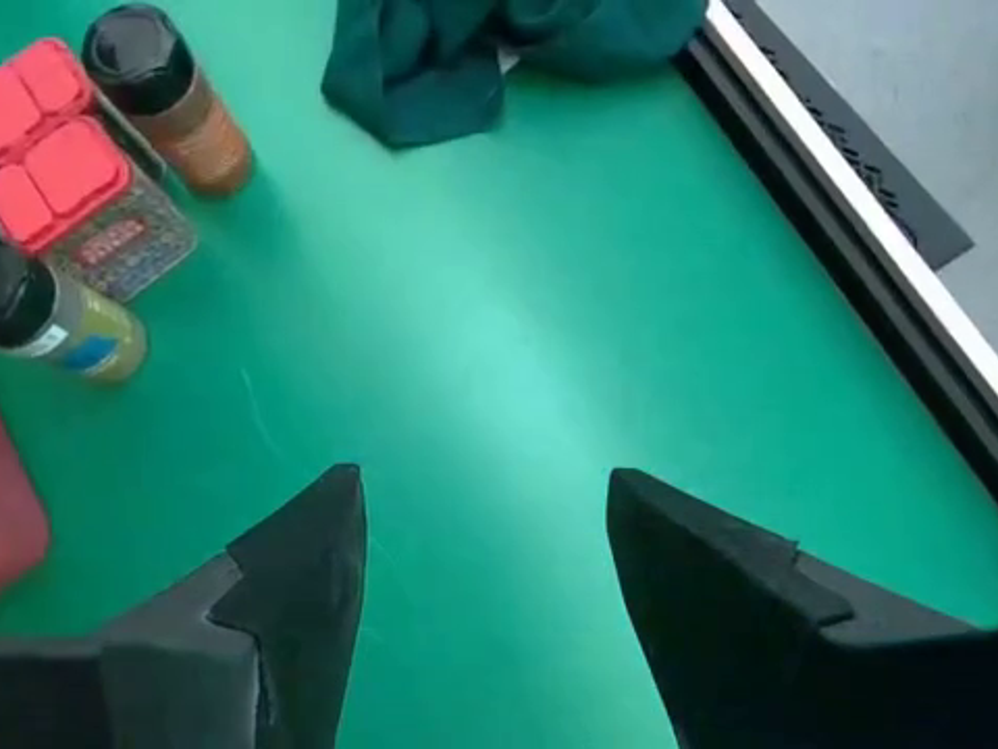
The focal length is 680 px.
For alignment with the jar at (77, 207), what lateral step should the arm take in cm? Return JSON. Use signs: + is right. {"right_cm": -17.2}
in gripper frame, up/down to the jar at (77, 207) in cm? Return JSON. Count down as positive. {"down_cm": -2.2}
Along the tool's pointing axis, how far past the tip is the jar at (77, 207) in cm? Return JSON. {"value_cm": 22.1}
